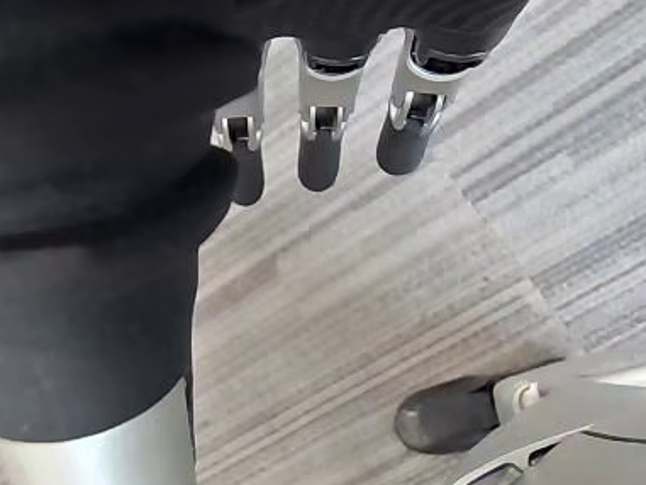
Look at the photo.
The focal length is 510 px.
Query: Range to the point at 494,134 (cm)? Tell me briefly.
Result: The point at 494,134 is at a depth of 55.5 cm.
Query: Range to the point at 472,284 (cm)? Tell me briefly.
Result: The point at 472,284 is at a depth of 53.9 cm.
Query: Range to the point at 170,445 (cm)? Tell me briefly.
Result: The point at 170,445 is at a depth of 7.3 cm.
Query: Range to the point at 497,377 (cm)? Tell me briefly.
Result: The point at 497,377 is at a depth of 51.4 cm.
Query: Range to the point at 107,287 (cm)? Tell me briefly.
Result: The point at 107,287 is at a depth of 5.6 cm.
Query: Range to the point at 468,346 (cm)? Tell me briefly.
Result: The point at 468,346 is at a depth of 53.1 cm.
